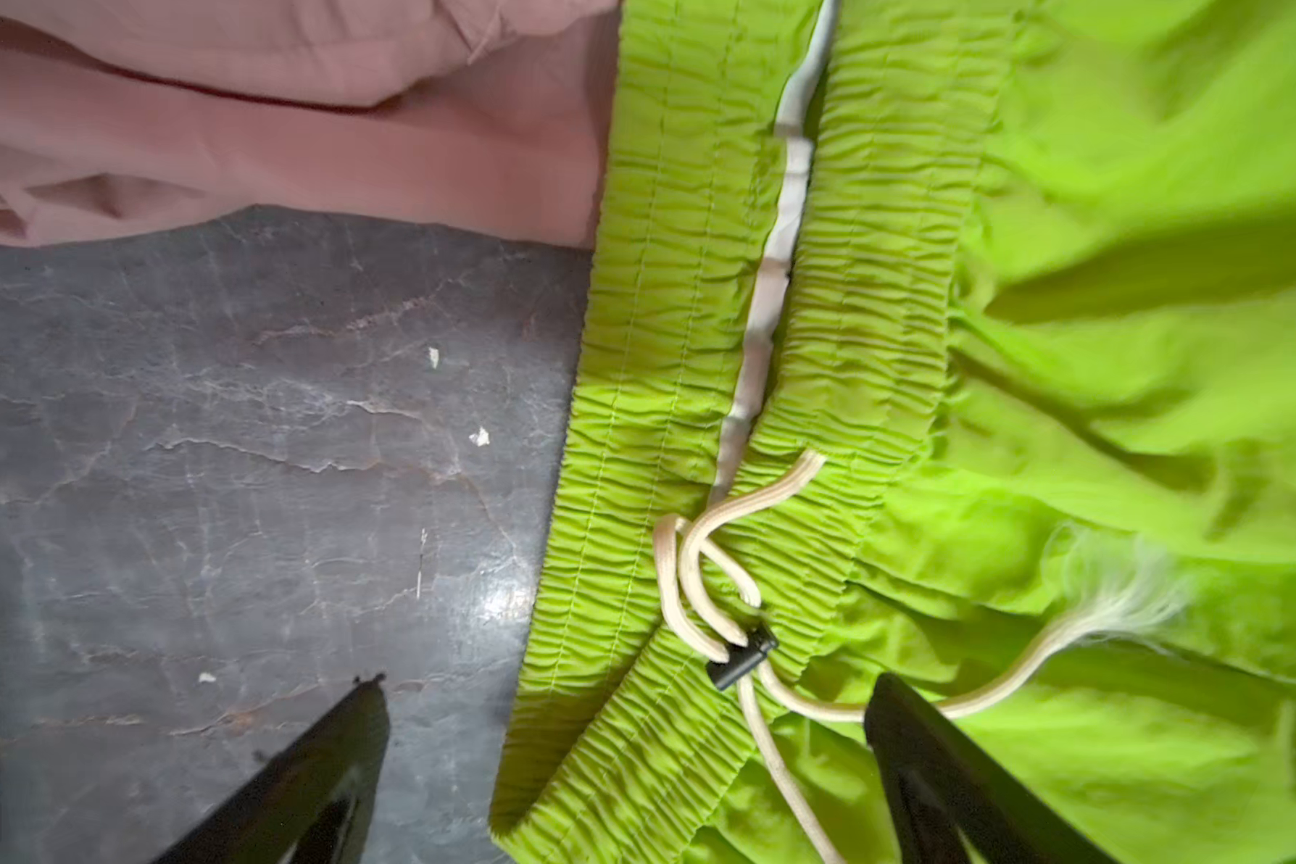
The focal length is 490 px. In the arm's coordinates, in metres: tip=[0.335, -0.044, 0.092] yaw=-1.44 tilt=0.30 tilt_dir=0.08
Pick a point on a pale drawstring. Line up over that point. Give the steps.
Pale drawstring: pixel (1105, 615)
Going straight down, the gripper lands at: (619, 549)
Error right in the image ≈ 0.159 m
Error up in the image ≈ -0.019 m
Image right, in the arm's axes = (cos(yaw), sin(yaw)) = (cos(-1.44), sin(-1.44)) = (0.130, -0.991)
Image up, in the arm's axes = (-sin(yaw), cos(yaw)) = (0.991, 0.130)
Move = error right · image right + error up · image up = 0.159 · (0.130, -0.991) + (-0.019) · (0.991, 0.130) = (0.002, -0.160) m
New position = tip + move = (0.335, -0.044) + (0.002, -0.160) = (0.337, -0.204) m
Length of the move = √(0.002² + (-0.160)²) = 0.160 m
Lined up before the move (within 0.02 m)? 0.160 ≥ 0.02, so no
